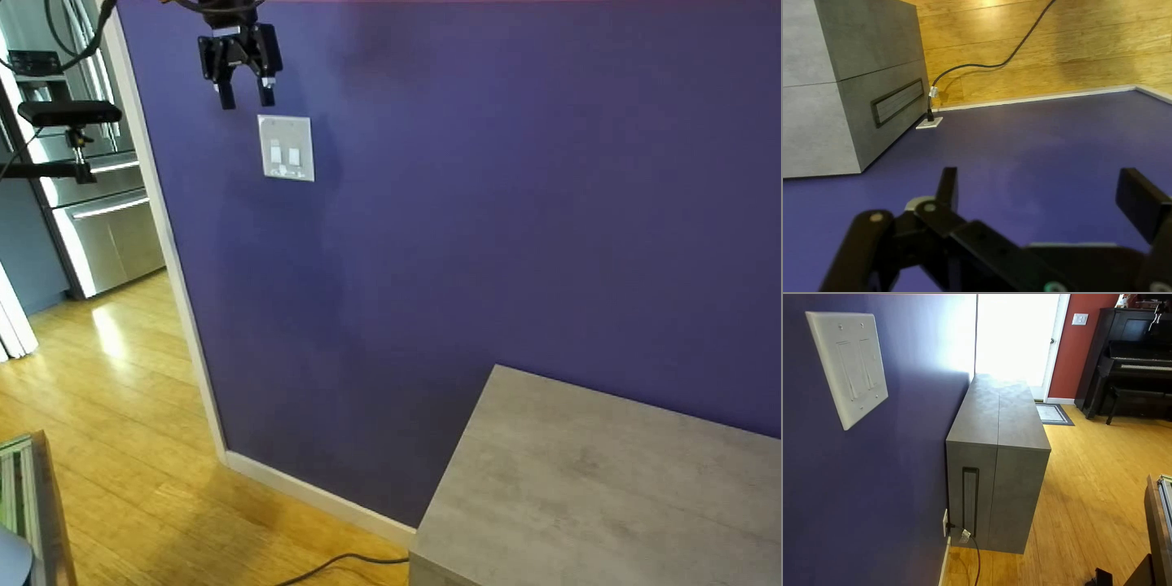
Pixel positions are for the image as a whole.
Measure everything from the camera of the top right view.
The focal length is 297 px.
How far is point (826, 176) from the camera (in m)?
0.745
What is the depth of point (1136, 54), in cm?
127.7
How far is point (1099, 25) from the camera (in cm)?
124.4
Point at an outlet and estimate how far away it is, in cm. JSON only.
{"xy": [936, 121], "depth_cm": 115.2}
